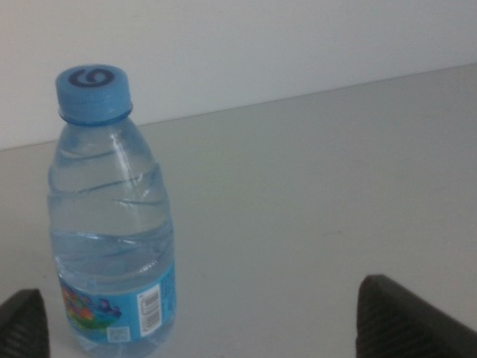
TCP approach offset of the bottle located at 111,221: 12.7 centimeters
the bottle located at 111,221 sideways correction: 4.2 centimeters left
